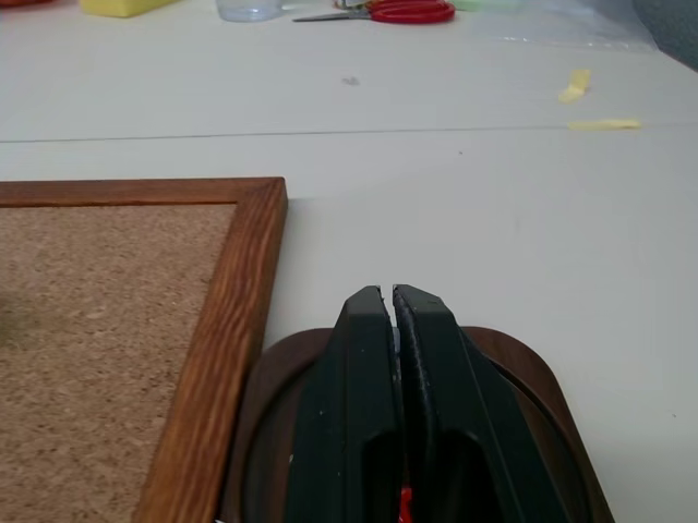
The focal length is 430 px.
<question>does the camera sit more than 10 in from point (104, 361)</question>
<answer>no</answer>
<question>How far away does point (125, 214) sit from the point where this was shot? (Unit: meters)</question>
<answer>0.183 m.</answer>
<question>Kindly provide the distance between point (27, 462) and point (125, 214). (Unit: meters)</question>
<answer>Approximately 0.105 m.</answer>
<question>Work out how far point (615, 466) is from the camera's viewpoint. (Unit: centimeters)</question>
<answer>Around 11.5 cm.</answer>
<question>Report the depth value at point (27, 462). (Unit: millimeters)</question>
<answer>It's roughly 106 mm from the lens.</answer>
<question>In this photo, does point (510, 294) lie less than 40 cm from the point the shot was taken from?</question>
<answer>yes</answer>
